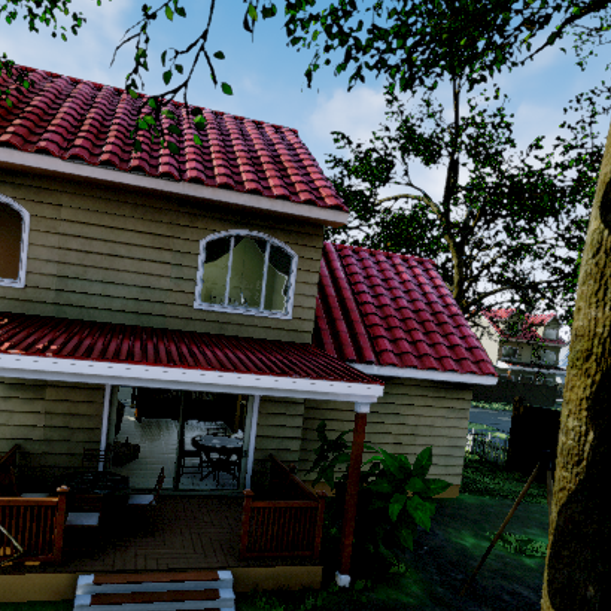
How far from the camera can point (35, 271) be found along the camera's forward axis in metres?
8.26

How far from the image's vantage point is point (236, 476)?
1035 cm

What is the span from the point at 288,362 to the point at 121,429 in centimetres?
884

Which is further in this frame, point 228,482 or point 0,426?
point 228,482

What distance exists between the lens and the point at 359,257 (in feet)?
48.0

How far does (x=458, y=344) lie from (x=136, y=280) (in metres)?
8.18

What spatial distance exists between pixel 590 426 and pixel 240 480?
299 inches

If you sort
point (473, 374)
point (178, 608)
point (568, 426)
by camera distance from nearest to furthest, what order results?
1. point (568, 426)
2. point (178, 608)
3. point (473, 374)

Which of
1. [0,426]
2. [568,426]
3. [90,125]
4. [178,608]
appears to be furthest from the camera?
[90,125]

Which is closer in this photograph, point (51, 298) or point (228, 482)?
point (51, 298)

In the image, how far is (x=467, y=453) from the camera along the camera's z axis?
1723cm

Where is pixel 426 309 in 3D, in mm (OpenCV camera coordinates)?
(3274, 174, 13449)

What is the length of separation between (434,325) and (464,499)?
4605 millimetres

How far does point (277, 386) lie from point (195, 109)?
4.43 metres

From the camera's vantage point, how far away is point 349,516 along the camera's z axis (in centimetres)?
697

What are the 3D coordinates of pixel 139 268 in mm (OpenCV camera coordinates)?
(-3145, -658, 8883)

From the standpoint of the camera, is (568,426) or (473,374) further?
(473,374)

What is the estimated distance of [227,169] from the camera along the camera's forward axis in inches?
381

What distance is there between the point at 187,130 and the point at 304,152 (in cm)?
284

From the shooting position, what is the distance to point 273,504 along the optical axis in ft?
22.0

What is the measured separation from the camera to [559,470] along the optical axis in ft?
10.4

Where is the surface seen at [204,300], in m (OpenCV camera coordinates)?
(-2.63, -0.09, 12.27)

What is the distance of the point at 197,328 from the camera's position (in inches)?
362
